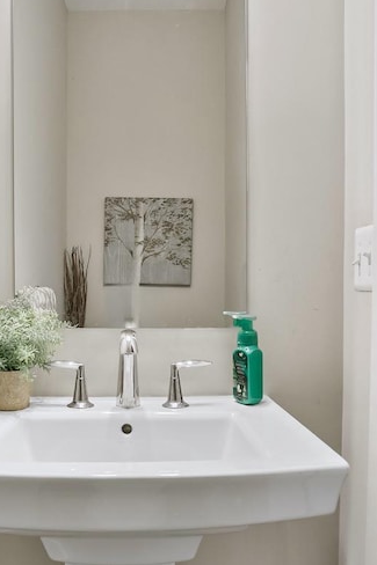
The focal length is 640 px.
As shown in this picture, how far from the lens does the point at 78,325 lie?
138cm

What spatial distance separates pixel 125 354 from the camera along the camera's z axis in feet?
4.15

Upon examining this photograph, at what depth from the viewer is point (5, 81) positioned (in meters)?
1.38

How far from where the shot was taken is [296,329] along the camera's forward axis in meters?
1.40

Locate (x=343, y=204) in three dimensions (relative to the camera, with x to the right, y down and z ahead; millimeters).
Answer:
(330, -167, 1410)

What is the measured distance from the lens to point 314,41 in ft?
4.62

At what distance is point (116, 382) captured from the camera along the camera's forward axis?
1370 millimetres

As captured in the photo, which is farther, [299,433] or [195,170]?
[195,170]

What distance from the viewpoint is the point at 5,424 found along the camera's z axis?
115 cm

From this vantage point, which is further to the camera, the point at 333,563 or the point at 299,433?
the point at 333,563

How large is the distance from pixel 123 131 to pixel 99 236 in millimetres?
237

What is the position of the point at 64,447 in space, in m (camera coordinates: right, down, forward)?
(-0.24, 0.32, 1.19)

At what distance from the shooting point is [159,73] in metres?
1.41

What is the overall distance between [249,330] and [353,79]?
56 cm

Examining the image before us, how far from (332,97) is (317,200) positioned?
222 millimetres

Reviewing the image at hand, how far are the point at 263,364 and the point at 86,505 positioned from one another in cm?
66

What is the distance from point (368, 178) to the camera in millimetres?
1269

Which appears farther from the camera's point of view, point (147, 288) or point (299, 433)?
point (147, 288)

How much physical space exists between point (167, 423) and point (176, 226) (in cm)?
43

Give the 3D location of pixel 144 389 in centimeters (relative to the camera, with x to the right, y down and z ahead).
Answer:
(-10, 24, 139)

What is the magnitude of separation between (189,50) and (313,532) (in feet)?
3.56
